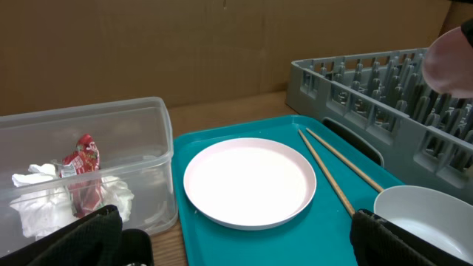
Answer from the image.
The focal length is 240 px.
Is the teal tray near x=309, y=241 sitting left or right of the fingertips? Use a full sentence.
The teal tray near x=309, y=241 is positioned to the gripper's right.
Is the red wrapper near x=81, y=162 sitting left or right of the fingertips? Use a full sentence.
The red wrapper near x=81, y=162 is positioned to the gripper's left.
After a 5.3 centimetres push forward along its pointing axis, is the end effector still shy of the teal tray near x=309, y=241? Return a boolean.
True
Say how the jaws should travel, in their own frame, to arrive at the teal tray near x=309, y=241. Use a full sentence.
The hand-frame displacement from the fingertips to the teal tray near x=309, y=241 is 83 millimetres to the right, 160 millimetres down and 122 millimetres forward.
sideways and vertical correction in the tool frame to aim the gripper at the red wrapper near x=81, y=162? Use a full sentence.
The in-plane displacement from the gripper axis to the red wrapper near x=81, y=162 amounts to 217 millimetres to the left and 111 millimetres down.
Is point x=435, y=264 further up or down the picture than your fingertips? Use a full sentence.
Point x=435, y=264 is further down in the picture.
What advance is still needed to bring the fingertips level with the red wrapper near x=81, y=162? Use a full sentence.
Moving straight along its axis, the tool tip reaches the level of the red wrapper near x=81, y=162 after 208 millimetres.
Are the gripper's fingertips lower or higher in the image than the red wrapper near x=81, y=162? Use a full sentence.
The gripper's fingertips are lower in the image.
